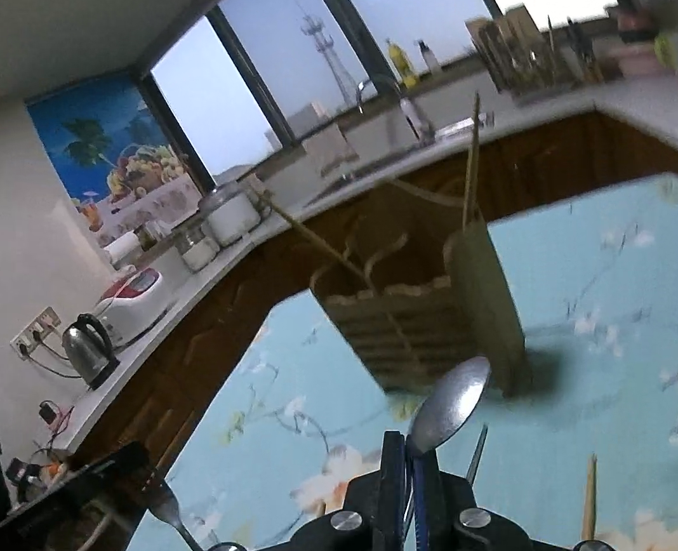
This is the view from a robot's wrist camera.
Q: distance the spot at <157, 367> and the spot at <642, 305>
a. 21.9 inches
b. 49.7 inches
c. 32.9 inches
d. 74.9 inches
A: b
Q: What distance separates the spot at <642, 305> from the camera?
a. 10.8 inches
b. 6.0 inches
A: a
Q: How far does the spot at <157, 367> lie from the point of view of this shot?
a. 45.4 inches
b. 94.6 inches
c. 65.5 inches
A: a
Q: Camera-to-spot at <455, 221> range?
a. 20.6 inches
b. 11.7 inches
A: b
